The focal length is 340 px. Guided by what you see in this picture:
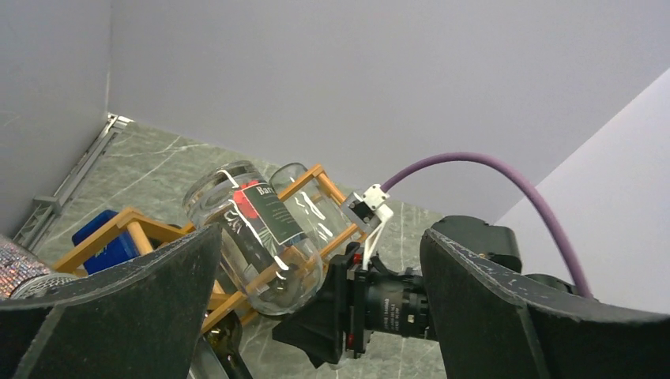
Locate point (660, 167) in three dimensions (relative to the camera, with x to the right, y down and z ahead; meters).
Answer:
(0.756, -0.056, 0.781)

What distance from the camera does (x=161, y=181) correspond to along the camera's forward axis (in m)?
0.724

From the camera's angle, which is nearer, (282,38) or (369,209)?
(369,209)

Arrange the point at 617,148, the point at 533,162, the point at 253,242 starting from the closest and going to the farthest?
the point at 253,242 < the point at 617,148 < the point at 533,162

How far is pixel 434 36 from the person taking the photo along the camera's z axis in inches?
29.07

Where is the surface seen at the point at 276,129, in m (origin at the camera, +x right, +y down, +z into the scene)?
(-0.145, -0.157, 0.867)

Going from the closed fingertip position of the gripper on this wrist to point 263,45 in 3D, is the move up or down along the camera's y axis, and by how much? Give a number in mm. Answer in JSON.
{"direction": "up", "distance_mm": 331}

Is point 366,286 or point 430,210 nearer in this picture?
point 366,286

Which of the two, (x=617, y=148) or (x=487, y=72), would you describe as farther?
(x=617, y=148)

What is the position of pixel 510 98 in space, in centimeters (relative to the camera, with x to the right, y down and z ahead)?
(44.4, -23.5, 85.2)

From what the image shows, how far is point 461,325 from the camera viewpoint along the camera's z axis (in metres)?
0.100

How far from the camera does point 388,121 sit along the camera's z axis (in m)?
0.873

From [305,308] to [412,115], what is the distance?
65.5 cm

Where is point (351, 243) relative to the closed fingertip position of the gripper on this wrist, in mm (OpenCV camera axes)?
(25, 38, 214)

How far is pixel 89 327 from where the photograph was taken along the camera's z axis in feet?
0.227

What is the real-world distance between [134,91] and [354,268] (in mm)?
730

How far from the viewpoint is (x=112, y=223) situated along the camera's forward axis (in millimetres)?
365

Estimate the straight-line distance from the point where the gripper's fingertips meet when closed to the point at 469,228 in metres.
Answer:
0.168

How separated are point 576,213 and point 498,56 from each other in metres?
0.491

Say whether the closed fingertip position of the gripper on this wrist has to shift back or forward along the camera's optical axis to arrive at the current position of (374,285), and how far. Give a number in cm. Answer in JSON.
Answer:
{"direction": "forward", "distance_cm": 17.0}

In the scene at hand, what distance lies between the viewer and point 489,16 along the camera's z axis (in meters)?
0.717

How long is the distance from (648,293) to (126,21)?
4.079 ft

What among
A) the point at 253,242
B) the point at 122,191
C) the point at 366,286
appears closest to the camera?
the point at 366,286

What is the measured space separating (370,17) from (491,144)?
49.2 centimetres

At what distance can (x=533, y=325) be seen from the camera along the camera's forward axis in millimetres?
65

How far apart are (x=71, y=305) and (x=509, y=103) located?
0.969 m

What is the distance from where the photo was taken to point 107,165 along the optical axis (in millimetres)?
693
